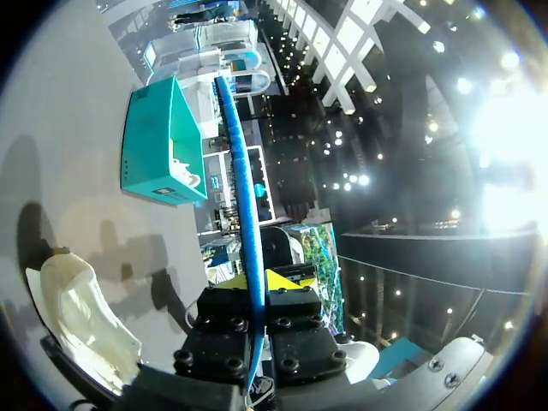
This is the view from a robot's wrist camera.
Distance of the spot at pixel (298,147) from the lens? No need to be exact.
6.5 meters
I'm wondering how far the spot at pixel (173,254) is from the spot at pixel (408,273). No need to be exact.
4.9 meters
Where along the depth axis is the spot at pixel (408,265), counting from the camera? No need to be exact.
3.3 meters
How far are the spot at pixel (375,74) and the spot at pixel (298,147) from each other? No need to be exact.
3.9 meters
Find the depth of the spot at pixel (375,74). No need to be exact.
3.3 meters
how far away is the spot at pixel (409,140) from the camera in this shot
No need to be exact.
3.1 meters
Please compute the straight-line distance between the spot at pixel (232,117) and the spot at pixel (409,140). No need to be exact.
4.7 meters
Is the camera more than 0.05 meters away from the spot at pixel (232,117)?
yes
